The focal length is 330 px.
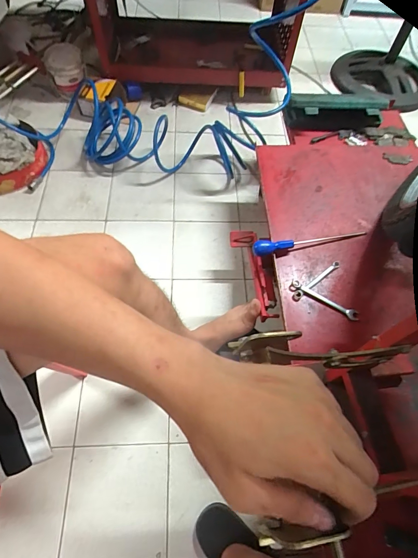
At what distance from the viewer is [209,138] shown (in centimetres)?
112.6

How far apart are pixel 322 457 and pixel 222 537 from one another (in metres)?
0.585

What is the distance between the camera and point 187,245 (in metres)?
0.949

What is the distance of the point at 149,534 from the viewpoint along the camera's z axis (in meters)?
0.636

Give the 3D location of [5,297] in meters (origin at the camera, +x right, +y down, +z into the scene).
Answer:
(-0.141, 0.013, 0.228)

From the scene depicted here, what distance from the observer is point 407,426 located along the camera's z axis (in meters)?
0.567

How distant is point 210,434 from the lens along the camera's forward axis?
0.684 feet

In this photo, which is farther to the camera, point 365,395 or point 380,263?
point 380,263

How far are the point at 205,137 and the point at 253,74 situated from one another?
0.258m

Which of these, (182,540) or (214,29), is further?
(214,29)

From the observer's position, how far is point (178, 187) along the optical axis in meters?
1.026

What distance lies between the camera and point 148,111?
115.4 centimetres

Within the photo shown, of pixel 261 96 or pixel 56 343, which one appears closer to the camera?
pixel 56 343

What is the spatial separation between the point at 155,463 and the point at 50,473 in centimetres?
21.3

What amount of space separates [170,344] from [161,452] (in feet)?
1.878

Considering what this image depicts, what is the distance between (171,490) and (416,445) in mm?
463

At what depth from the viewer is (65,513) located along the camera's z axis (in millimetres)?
645

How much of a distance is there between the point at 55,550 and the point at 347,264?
2.628 feet

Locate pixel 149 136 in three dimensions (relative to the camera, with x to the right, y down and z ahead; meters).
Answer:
(-0.200, -0.476, 1.105)

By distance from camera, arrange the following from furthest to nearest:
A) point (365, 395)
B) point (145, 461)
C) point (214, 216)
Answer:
point (214, 216), point (145, 461), point (365, 395)

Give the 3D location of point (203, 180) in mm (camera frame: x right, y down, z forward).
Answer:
(-17, -309, 1039)

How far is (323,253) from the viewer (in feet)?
2.388

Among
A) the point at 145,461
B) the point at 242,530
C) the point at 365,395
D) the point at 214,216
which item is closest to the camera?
the point at 365,395
